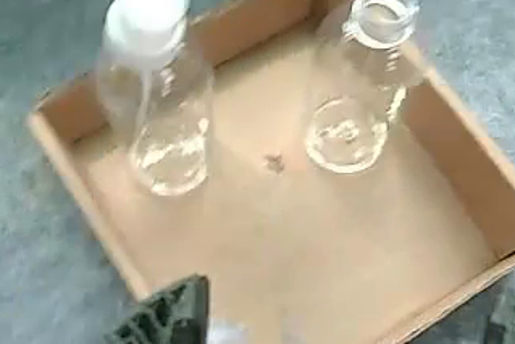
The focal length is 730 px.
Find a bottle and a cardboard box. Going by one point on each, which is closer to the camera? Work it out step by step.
Bottle: pixel (152, 75), depth ≈ 23.5 cm
Cardboard box: pixel (328, 267), depth ≈ 31.4 cm
Depths: 23.5 < 31.4
Answer: bottle
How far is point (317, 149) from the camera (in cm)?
32.5
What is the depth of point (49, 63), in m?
0.343
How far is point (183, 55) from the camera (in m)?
0.239
